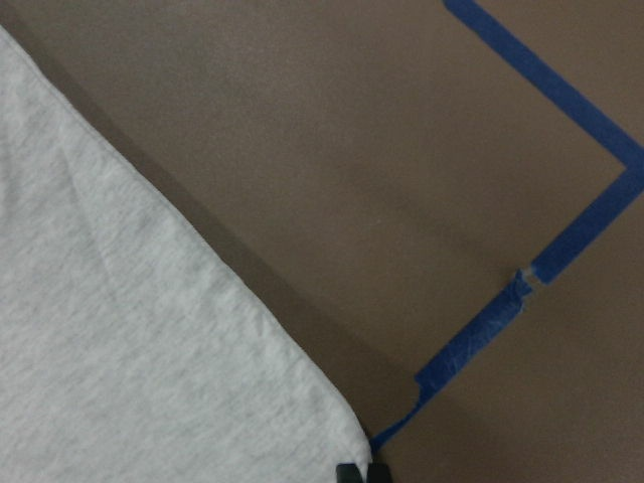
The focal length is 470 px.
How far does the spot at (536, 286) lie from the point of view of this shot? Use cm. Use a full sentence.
The distance from the camera to the spot at (536, 286) is 17 centimeters.
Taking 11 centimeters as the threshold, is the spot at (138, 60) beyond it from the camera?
Yes
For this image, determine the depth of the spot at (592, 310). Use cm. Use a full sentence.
The depth of the spot at (592, 310) is 17 centimeters.
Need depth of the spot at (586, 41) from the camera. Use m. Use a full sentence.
Relative to the camera, the spot at (586, 41) sits at a depth of 0.19 meters.
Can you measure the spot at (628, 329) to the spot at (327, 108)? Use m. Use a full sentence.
Taking depth into account, the spot at (628, 329) and the spot at (327, 108) are 0.14 meters apart.
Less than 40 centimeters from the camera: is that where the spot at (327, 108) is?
Yes
